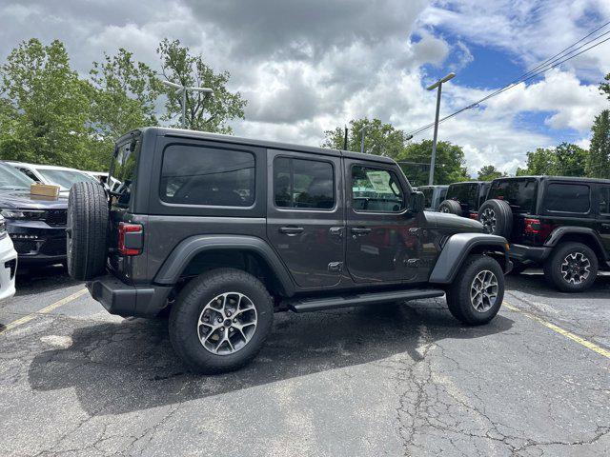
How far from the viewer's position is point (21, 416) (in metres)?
2.57

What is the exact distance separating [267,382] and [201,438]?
815 mm

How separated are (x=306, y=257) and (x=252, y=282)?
567 millimetres

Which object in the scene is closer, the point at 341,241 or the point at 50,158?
the point at 341,241

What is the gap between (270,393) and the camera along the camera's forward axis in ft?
9.80

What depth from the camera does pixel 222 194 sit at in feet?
10.7

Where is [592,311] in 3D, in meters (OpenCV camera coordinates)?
(4.11, 1.19, 5.59)

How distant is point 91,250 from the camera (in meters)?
3.16

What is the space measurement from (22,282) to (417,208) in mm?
5815

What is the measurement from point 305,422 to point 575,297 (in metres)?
5.76

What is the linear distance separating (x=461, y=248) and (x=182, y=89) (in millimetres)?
16978

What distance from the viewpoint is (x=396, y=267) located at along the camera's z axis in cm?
409

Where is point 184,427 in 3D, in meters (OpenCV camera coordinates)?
(-0.78, 1.29, 2.52)

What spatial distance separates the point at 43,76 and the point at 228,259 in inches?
776

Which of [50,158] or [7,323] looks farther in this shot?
[50,158]

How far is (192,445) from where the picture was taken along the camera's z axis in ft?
7.73

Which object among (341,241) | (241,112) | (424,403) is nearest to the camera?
(424,403)

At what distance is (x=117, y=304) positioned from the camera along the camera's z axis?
9.43 ft

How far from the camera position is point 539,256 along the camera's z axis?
6250mm

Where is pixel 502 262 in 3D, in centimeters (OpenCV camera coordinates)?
(255, 44, 504)

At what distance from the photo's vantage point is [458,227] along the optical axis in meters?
4.59

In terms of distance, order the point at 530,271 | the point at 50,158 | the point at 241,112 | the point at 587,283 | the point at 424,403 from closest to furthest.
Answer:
the point at 424,403
the point at 587,283
the point at 530,271
the point at 50,158
the point at 241,112

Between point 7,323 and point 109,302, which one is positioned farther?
point 7,323
